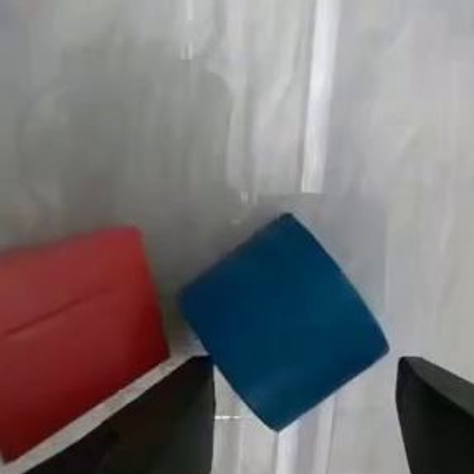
**If a cloth is pulled across the picture starting from the right edge, which gets covered first: the blue block at pixel 284,339 or the red block at pixel 61,331?**
The blue block.

**To centre the red block at pixel 61,331 by extending the frame, which side should I extend, left or right?**
Left.

